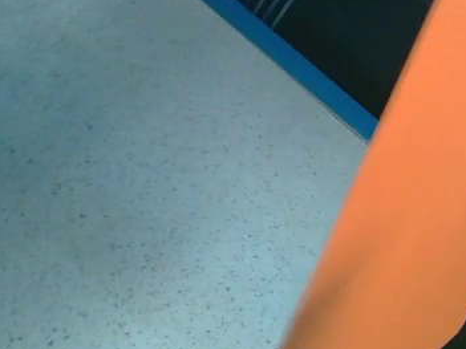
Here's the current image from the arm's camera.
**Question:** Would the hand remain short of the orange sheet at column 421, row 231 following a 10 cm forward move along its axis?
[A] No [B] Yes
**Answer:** A

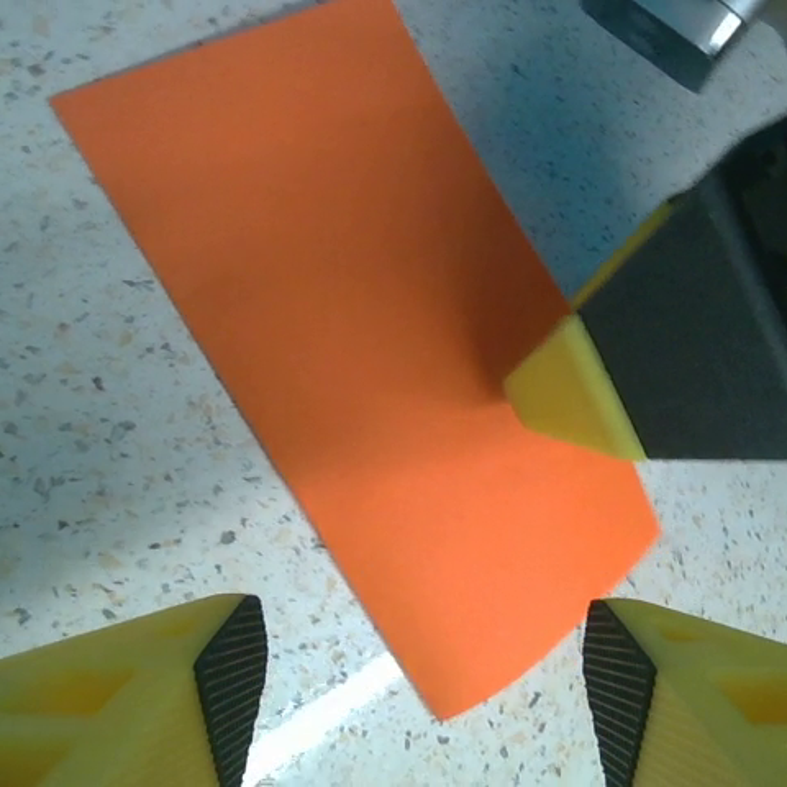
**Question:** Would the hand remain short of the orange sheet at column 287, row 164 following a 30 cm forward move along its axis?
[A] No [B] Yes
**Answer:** A

